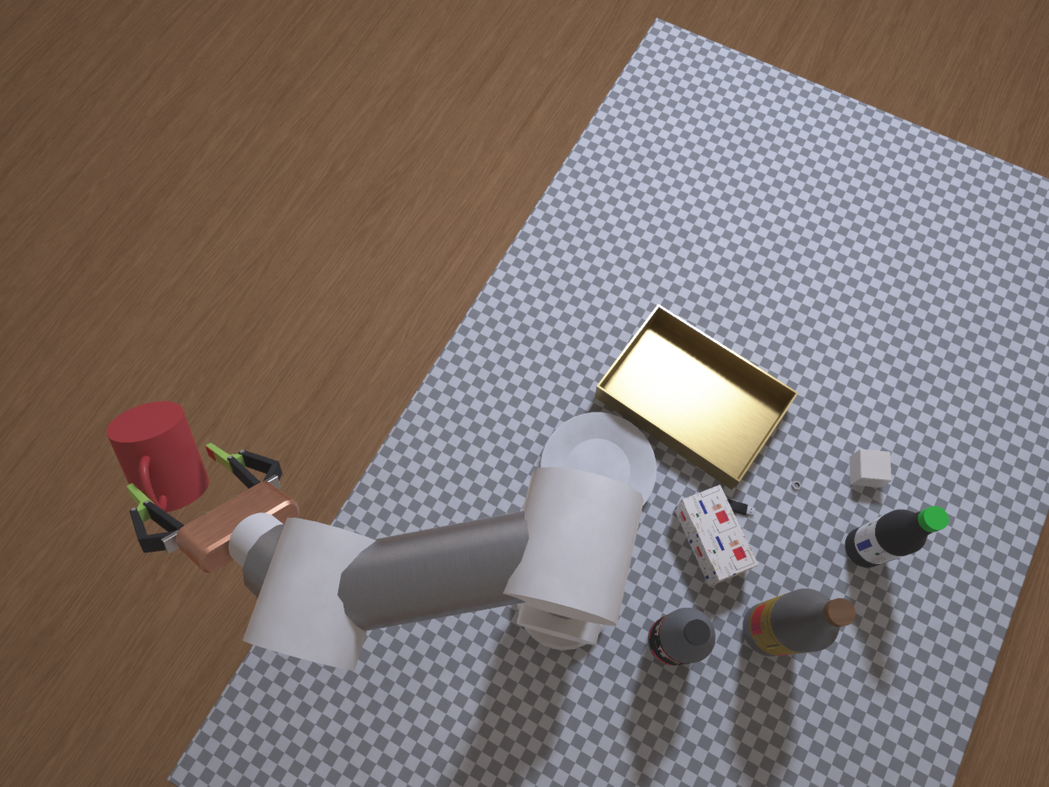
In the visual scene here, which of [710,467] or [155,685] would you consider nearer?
[710,467]

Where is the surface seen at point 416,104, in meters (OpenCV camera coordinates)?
(-0.336, -0.900, 2.489)

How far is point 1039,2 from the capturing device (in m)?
2.582

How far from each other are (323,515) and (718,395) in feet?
3.841

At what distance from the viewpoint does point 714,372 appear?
4.272 feet

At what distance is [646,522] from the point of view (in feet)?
4.014

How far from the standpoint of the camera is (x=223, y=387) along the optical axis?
2.179m

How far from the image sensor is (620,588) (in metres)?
0.676

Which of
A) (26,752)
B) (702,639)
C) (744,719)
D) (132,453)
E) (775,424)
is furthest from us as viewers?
(26,752)

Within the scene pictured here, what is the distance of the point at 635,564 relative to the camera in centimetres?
120.2

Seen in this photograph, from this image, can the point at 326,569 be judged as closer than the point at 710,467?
Yes

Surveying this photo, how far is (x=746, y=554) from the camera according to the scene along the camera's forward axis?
1.133 metres

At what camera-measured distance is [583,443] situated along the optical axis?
126.4 cm

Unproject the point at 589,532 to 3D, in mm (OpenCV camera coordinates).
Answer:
(54, 116, 665)

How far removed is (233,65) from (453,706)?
2219 millimetres

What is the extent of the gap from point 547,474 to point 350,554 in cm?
18.9

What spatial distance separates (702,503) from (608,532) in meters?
0.525
